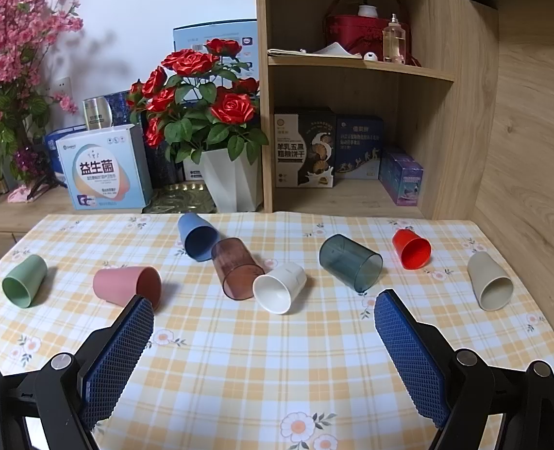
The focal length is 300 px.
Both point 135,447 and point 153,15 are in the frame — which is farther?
point 153,15

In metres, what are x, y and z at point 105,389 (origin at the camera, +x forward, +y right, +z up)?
(0.068, -0.049, -0.049)

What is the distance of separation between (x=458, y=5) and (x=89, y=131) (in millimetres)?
1006

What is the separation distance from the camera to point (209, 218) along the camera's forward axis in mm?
687

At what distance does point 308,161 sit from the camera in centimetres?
84.2

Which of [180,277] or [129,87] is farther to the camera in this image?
[129,87]

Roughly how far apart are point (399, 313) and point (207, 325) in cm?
37.2

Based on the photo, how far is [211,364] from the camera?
0.357m

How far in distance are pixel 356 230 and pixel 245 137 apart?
30.6cm

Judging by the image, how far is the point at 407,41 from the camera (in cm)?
66.4

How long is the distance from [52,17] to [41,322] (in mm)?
943

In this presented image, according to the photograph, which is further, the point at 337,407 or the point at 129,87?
the point at 129,87

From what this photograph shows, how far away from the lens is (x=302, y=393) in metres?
0.323

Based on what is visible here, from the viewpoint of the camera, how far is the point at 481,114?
0.543m

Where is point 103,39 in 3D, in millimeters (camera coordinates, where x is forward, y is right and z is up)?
(779, -607, 660)

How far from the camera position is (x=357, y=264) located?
44.6 centimetres

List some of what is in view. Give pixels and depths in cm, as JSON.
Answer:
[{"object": "printed box", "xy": [109, 174], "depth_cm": 74.0}, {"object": "checked tablecloth", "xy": [247, 363], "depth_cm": 36.2}]

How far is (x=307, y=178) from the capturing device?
86.9cm
